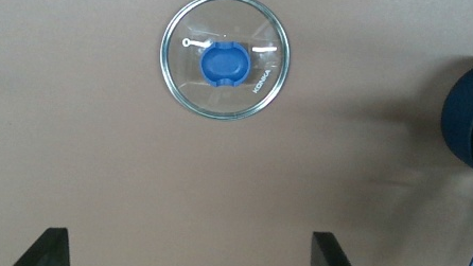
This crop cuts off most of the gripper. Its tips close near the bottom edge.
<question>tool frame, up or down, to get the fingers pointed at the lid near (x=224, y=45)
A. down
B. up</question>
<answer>B</answer>
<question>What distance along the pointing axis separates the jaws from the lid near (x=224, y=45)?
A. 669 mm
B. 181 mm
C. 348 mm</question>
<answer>C</answer>
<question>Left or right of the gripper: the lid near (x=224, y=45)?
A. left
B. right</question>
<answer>B</answer>
